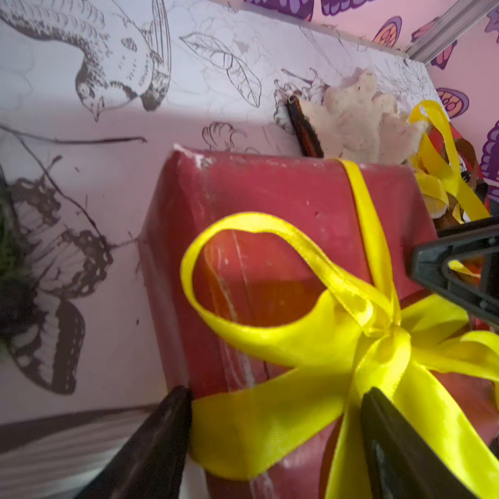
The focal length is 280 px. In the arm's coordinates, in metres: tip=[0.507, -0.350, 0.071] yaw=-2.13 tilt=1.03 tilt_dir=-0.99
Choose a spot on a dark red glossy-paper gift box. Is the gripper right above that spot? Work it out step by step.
Dark red glossy-paper gift box: at (256, 283)
Where the gripper would land: (278, 402)
Offset right in the image ~ -0.021 m
Offset up in the image ~ 0.030 m
Image right, in the arm's axes = (cos(yaw), sin(yaw)) = (cos(-2.13), sin(-2.13)) = (-0.531, -0.848)
Image up, in the arm's axes = (-sin(yaw), cos(yaw)) = (0.848, -0.531)
Move = offset right * image right + offset up * image up = -0.021 * (-0.531, -0.848) + 0.030 * (0.848, -0.531) = (0.037, 0.002) m
Goal = tip + move = (0.507, -0.350) + (0.037, 0.002) = (0.544, -0.348) m
Length of the move = sqrt(0.037**2 + 0.002**2) = 0.037 m
Lined up (within 0.02 m)? 0.037 >= 0.02, so no
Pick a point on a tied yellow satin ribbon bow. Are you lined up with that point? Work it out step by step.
Tied yellow satin ribbon bow: at (361, 344)
Where the gripper would land: (278, 402)
Offset right in the image ~ 0.017 m
Offset up in the image ~ 0.016 m
Image right, in the arm's axes = (cos(yaw), sin(yaw)) = (cos(-2.13), sin(-2.13)) = (-0.531, -0.848)
Image up, in the arm's axes = (-sin(yaw), cos(yaw)) = (0.848, -0.531)
Move = offset right * image right + offset up * image up = 0.017 * (-0.531, -0.848) + 0.016 * (0.848, -0.531) = (0.005, -0.023) m
Goal = tip + move = (0.507, -0.350) + (0.005, -0.023) = (0.512, -0.373) m
Length of the move = sqrt(0.005**2 + (-0.023)**2) = 0.024 m
Lined up (within 0.02 m)? 0.024 >= 0.02, so no
